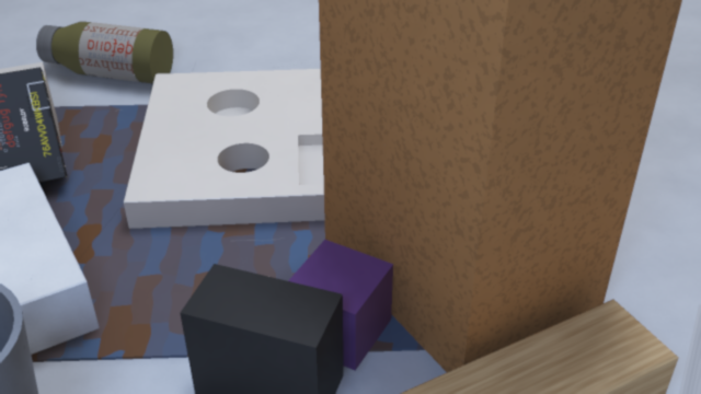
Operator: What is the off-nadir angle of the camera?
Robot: 52 degrees
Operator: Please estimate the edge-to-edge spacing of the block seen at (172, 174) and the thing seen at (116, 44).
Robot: 0.4 inches
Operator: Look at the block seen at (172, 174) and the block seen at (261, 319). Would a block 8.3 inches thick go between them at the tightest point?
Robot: no
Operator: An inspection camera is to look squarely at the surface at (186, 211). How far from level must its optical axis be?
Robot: 0 degrees
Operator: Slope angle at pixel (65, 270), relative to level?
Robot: 0 degrees
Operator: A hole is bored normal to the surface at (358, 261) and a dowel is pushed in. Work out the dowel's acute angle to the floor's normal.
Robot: 0 degrees
